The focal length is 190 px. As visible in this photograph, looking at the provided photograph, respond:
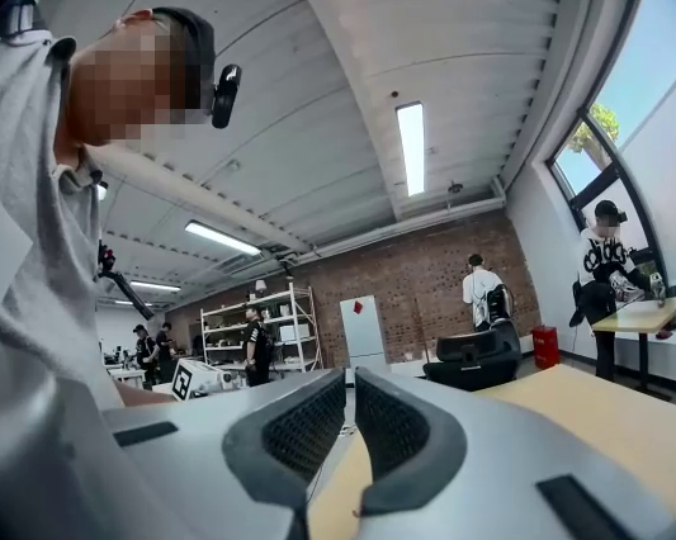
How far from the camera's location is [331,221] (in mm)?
3198

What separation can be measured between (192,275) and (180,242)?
171.9 centimetres

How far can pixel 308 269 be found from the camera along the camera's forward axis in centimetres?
389.6

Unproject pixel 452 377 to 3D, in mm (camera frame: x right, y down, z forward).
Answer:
(580, 547, 809)

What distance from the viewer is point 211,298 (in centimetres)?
503.3

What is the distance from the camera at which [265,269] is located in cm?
413.1

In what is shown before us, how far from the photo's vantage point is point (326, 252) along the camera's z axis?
347.5cm

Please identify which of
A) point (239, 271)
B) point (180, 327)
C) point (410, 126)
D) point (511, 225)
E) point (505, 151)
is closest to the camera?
point (410, 126)

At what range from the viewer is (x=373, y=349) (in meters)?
2.553

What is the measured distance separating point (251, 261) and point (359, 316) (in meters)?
2.380

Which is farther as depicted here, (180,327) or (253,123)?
(180,327)

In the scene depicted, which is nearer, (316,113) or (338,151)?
(316,113)

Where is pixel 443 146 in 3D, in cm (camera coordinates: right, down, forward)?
(120.3, -145.1, 184.5)

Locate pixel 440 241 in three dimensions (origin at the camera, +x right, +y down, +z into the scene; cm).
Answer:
(173.8, -49.5, 300.3)

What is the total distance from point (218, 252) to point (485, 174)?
16.052ft

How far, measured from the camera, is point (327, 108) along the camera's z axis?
1.365m

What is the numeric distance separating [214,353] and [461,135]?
638.2cm

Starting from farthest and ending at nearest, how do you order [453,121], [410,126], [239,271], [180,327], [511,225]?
[180,327]
[239,271]
[511,225]
[453,121]
[410,126]

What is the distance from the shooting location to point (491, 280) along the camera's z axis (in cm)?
172.4

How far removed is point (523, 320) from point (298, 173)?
3873 mm

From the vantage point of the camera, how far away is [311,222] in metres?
3.134

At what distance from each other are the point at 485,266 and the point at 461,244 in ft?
1.800

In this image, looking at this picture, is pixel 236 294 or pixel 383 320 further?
pixel 236 294
